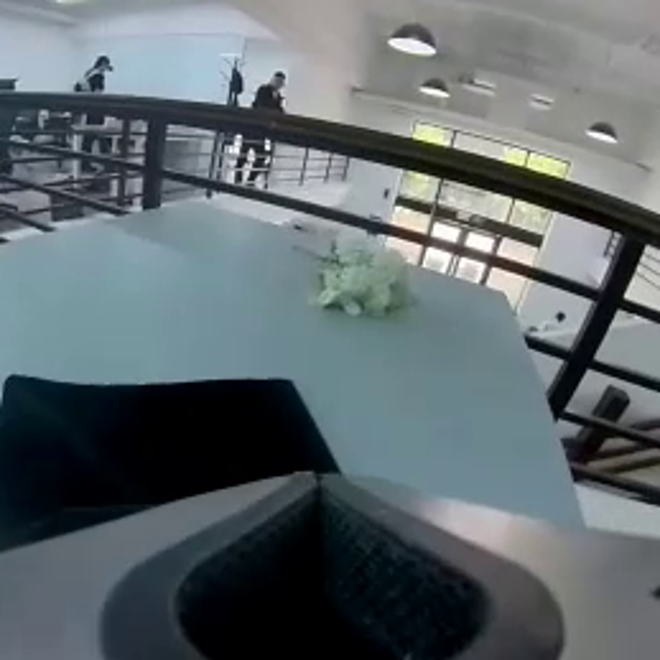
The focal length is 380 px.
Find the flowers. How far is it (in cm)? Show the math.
Location: (360, 284)
Opposite edges: (319, 276), (406, 276)
Apparent size = 406 - 319 = 87 px
Actual size ≈ 12.9 cm
Depth = focal length · actual size / apparent size = 380 · 12.9 / 87 = 56.3 cm
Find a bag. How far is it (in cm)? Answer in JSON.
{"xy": [133, 447], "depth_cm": 24.3}
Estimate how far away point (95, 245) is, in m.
0.574
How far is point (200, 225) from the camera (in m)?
0.787
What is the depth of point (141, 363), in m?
0.341
